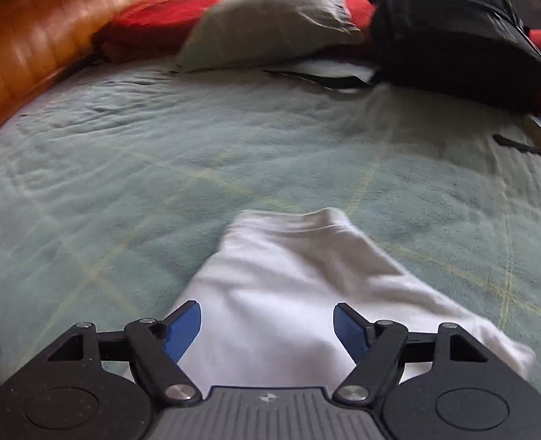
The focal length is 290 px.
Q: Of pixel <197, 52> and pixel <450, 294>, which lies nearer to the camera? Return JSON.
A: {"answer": "pixel <450, 294>"}
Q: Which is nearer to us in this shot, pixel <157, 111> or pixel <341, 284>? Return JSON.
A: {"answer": "pixel <341, 284>"}
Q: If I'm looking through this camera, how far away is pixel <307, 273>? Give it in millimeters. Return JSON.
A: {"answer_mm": 201}
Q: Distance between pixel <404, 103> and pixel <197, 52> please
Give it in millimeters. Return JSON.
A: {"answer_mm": 479}
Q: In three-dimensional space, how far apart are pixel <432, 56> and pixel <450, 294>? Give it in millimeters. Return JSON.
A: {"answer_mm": 390}
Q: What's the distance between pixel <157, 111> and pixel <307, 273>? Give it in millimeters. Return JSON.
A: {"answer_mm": 419}
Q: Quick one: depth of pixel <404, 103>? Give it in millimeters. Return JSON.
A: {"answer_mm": 403}
